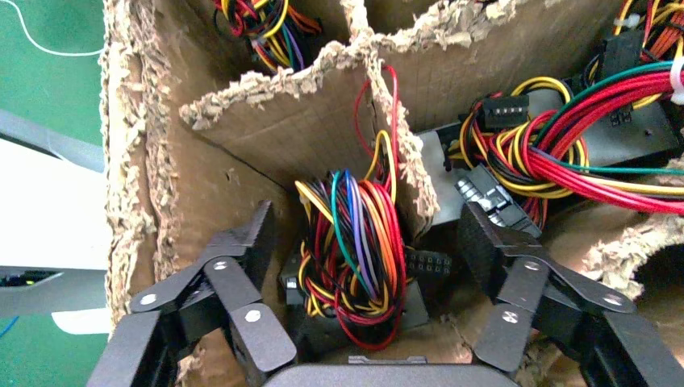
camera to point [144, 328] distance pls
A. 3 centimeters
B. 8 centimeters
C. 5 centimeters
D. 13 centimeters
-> B
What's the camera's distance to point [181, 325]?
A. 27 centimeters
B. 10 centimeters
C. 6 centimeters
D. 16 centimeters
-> B
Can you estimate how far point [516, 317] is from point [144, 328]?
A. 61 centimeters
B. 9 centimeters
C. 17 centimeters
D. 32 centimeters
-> B
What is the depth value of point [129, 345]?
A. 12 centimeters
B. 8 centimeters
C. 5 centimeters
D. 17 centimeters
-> B
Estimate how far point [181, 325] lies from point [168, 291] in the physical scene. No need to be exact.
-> 1 centimeter.
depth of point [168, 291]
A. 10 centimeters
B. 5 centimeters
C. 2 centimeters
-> A
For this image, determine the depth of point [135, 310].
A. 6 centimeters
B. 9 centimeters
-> B
